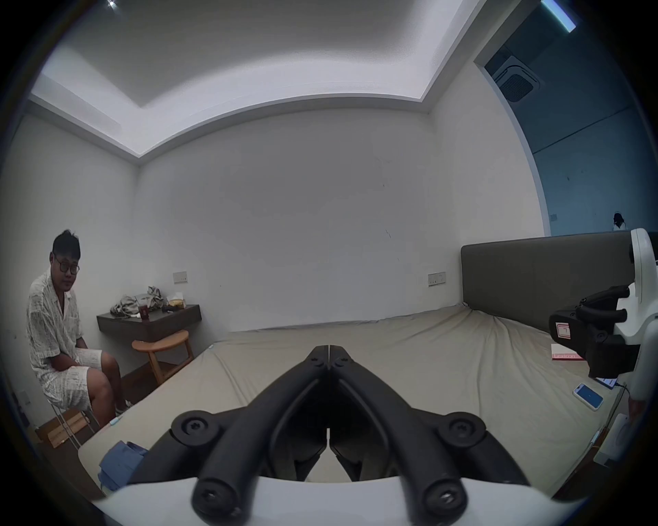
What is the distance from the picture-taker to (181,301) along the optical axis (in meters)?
1.249

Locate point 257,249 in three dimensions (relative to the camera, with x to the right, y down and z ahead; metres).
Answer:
(-0.546, -0.111, 1.422)

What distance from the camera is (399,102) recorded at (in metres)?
1.323

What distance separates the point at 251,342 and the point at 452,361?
46.86 inches

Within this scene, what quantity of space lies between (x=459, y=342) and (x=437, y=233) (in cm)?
93.7

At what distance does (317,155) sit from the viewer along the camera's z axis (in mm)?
1420

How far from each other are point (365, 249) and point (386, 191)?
1.648ft

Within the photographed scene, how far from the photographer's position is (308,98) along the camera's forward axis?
4.136 feet

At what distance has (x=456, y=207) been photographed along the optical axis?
56.71 inches

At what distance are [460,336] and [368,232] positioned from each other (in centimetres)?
95.3

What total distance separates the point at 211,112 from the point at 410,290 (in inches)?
97.80

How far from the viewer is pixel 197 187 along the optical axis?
1.401 m

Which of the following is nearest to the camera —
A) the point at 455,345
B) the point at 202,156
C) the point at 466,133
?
the point at 455,345

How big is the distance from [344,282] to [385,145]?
1.210 meters

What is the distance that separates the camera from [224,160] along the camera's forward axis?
1403 mm

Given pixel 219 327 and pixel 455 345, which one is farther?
pixel 219 327

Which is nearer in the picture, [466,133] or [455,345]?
[455,345]

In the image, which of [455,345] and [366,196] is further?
[366,196]

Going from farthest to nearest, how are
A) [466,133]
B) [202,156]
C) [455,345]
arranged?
1. [202,156]
2. [466,133]
3. [455,345]

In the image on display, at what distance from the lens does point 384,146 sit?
1430 mm

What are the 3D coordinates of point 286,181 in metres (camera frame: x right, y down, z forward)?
(-0.335, -0.646, 1.418)

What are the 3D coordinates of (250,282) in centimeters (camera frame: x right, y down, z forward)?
(-61.4, 13.9, 142.4)

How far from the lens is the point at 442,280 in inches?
57.21
